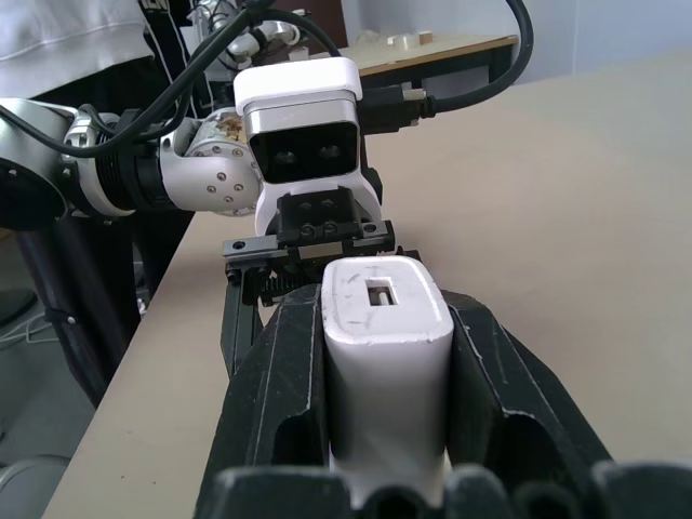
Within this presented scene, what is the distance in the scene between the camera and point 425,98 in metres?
0.175

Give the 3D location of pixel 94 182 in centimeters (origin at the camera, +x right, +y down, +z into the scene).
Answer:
(-14.9, -4.7, 25.7)

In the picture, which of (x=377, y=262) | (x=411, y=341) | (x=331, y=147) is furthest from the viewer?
(x=331, y=147)

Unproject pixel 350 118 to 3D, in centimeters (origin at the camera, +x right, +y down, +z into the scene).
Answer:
(0.4, -5.1, 15.5)

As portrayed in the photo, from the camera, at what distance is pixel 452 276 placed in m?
0.249

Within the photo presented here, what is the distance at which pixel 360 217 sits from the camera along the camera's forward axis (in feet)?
0.624

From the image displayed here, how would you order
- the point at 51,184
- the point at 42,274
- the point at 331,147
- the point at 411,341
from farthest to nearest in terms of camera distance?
the point at 42,274, the point at 51,184, the point at 331,147, the point at 411,341

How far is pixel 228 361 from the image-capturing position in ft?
0.510

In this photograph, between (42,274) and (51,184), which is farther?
(42,274)

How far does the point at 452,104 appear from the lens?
179mm

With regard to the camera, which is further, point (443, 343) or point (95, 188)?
point (95, 188)

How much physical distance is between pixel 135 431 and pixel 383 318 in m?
0.169

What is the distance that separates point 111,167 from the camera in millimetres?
257

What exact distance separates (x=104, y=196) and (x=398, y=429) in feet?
0.840

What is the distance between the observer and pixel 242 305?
0.572ft

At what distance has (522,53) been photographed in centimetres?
19.5

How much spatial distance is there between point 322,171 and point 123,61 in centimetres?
86.4

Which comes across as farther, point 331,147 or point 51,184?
point 51,184

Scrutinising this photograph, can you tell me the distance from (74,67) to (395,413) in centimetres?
93.0

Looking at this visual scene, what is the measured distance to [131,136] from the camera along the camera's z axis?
0.227m

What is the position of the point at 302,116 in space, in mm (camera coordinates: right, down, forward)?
(-14, -51, 153)

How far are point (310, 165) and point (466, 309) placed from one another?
11.1 centimetres
